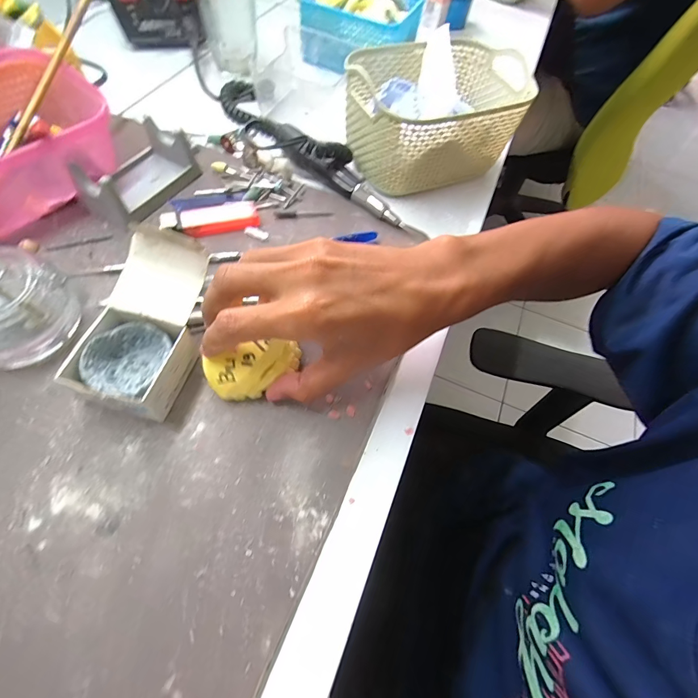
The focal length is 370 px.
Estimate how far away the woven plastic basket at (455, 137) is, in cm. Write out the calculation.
Edge pixels: (345, 92), (537, 92)
Actual size ≈ 19.2 cm
Apparent size = 537 - 345 = 192 px
Depth = focal length · actual size / apparent size = 370 · 19.2 / 192 = 37.0 cm
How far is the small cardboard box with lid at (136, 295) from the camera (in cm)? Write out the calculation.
Edge pixels: (193, 240), (107, 403)
Actual size ≈ 11.9 cm
Apparent size = √((193 - 107)² + (403 - 240)²) = 184 px
Depth = focal length · actual size / apparent size = 370 · 11.9 / 184 = 23.9 cm
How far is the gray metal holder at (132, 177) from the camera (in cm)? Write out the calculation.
Edge pixels: (84, 204), (189, 143)
Actual size ≈ 10.8 cm
Apparent size = √((189 - 84)² + (204 - 143)²) = 121 px
Depth = focal length · actual size / apparent size = 370 · 10.8 / 121 = 33.0 cm
